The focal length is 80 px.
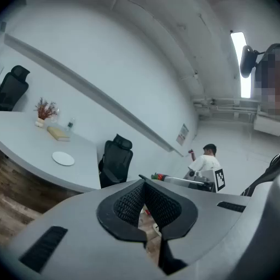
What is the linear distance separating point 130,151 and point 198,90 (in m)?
2.348

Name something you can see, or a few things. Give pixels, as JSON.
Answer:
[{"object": "book", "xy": [58, 133]}, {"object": "plate", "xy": [64, 159]}]

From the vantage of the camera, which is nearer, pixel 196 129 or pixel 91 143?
pixel 91 143

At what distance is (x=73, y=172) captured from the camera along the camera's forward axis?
1.308 feet

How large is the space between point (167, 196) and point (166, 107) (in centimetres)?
187.2

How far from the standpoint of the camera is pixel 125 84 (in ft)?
3.763

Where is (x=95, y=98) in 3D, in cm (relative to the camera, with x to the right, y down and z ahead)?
(-68.8, -63.5, 110.8)

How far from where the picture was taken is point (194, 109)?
2.349 m

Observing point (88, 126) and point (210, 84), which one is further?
point (210, 84)

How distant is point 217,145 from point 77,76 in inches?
140.16

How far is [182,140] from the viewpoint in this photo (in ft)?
7.455

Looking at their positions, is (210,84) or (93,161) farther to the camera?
(210,84)

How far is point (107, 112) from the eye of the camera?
1261mm

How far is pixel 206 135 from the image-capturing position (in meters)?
2.326

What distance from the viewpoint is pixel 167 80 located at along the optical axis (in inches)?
61.19

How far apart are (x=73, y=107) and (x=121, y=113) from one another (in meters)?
0.769

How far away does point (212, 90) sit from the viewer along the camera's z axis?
4.822 feet

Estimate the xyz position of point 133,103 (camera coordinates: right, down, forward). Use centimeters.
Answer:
(-11.4, -60.0, 129.1)
